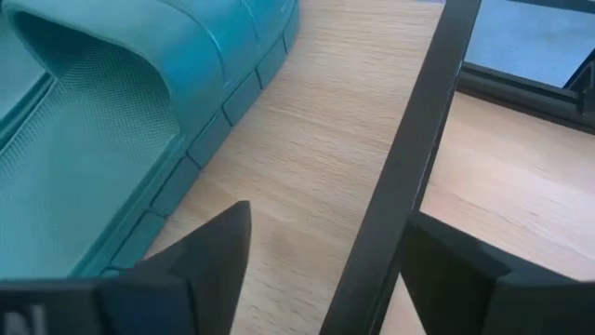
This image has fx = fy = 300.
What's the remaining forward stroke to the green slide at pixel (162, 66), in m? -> 0.009
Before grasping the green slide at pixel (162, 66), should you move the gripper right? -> No
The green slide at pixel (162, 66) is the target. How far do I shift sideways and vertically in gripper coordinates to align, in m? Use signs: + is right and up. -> (-0.055, 0.052)
